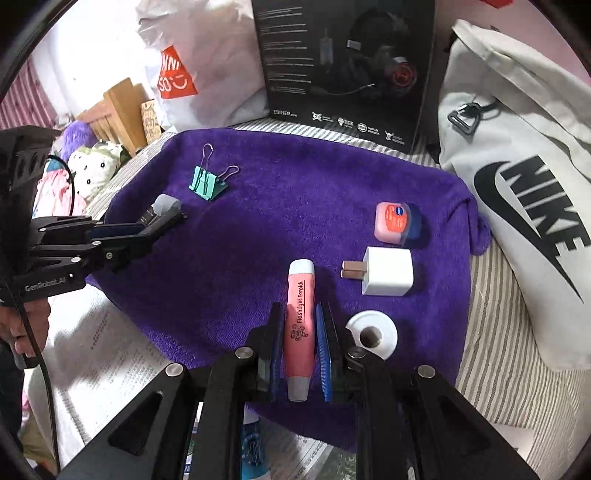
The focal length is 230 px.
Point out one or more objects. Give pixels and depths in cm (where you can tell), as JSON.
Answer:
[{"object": "white plug adapter", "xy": [386, 271], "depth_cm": 12.6}, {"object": "grey Nike bag", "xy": [525, 192]}, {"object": "pink highlighter pen", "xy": [300, 325], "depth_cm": 11.0}, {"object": "striped bed", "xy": [491, 355]}]

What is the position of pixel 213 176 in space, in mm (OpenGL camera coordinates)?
(-83, 71, -197)

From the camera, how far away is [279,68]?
0.22 metres

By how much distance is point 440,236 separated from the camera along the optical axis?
0.497 feet

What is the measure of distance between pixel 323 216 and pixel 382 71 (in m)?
0.17

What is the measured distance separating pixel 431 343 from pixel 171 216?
212 millimetres

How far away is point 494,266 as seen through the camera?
15.0 cm

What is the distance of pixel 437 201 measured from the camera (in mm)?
161

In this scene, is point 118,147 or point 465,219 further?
point 118,147

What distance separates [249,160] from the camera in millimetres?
226

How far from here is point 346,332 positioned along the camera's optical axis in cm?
9.2

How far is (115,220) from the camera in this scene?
0.18 meters

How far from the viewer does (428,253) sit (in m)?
0.16

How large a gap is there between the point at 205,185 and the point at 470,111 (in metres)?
0.27

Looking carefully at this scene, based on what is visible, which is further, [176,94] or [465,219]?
[176,94]

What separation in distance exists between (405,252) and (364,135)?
0.19 m

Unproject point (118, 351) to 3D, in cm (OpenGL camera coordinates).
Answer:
(-15.9, -8.7, -13.5)

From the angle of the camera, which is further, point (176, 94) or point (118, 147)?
point (118, 147)
